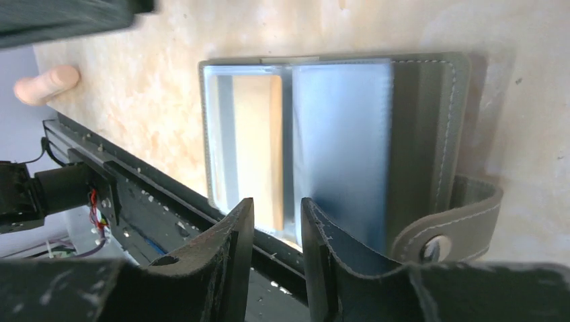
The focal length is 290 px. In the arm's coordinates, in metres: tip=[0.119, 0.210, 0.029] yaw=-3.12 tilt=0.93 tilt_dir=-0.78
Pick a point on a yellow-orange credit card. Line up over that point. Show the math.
Yellow-orange credit card: pixel (259, 148)
Spot straight below the gripper: (289, 198)
Gap right in the image ≈ -0.021 m
Gap up in the image ≈ 0.024 m
Image right, in the arm's axes = (cos(yaw), sin(yaw)) = (cos(-3.12), sin(-3.12)) = (-1.000, -0.022)
Image up, in the arm's axes = (-sin(yaw), cos(yaw)) = (0.022, -1.000)
Move = gap right · image right + gap up · image up = -0.021 · (-1.000, -0.022) + 0.024 · (0.022, -1.000) = (0.022, -0.024) m
Target = tip + move = (0.119, 0.210) + (0.022, -0.024) = (0.141, 0.186) m
Distance to move = √(0.022² + (-0.024)²) = 0.033 m
Lined up already (within 0.02 m)? 0.033 ≥ 0.02, so no
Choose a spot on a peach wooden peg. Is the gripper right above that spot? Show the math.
Peach wooden peg: pixel (47, 83)
Spot straight below the gripper: (289, 198)
Gap right in the image ≈ -0.423 m
Gap up in the image ≈ 0.061 m
Image right, in the arm's axes = (cos(yaw), sin(yaw)) = (cos(-3.12), sin(-3.12)) = (-1.000, -0.022)
Image up, in the arm's axes = (-sin(yaw), cos(yaw)) = (0.022, -1.000)
Move = gap right · image right + gap up · image up = -0.423 · (-1.000, -0.022) + 0.061 · (0.022, -1.000) = (0.424, -0.052) m
Target = tip + move = (0.119, 0.210) + (0.424, -0.052) = (0.543, 0.158) m
Distance to move = √(0.424² + (-0.052)²) = 0.427 m
Lined up (within 0.02 m)? 0.427 ≥ 0.02, so no
